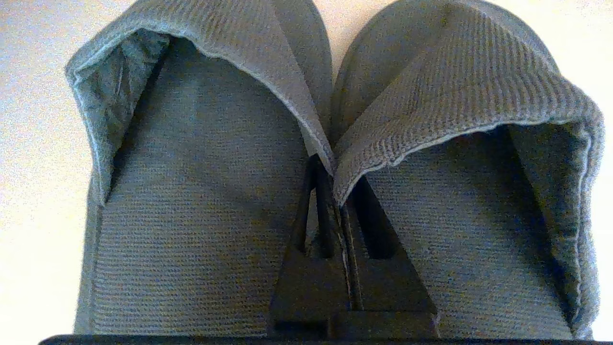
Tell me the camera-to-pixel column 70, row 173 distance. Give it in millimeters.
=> 175 mm.
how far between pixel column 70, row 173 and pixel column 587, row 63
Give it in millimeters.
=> 298 mm.
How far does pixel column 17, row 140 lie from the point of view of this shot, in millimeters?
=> 183 mm.
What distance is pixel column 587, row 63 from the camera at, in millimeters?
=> 171 mm.
